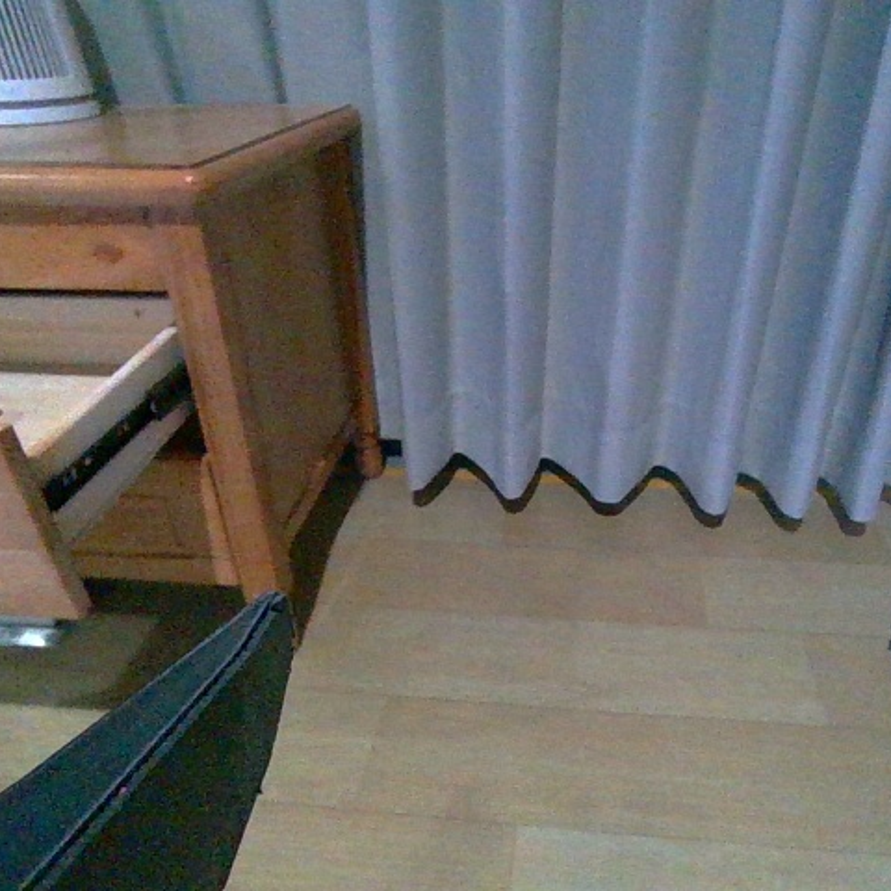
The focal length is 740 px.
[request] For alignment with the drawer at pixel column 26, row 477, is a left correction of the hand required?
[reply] yes
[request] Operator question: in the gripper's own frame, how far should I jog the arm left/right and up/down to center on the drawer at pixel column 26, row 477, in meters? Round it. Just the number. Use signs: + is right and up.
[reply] [-0.29, -0.14]
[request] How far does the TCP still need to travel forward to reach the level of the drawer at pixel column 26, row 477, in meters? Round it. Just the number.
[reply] 0.27
